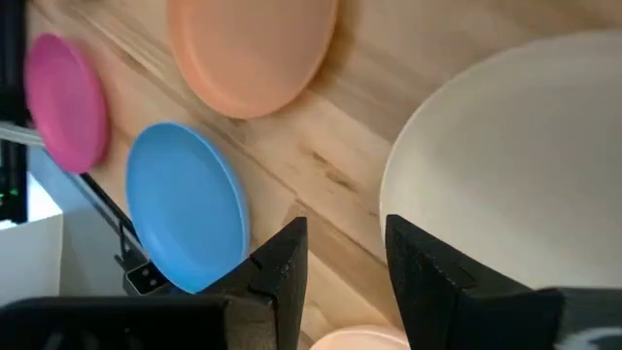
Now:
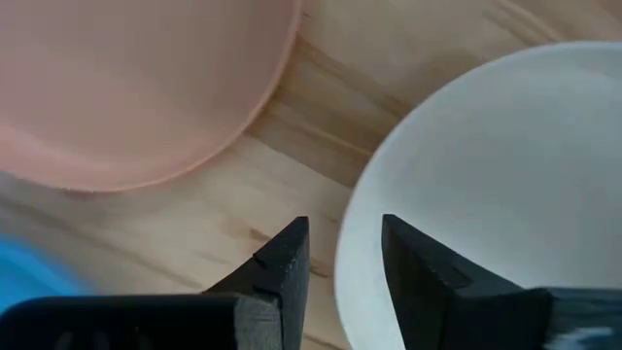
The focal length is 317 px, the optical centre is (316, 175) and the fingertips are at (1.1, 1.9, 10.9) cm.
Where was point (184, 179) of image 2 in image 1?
[280, 116]
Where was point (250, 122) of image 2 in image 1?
[308, 80]
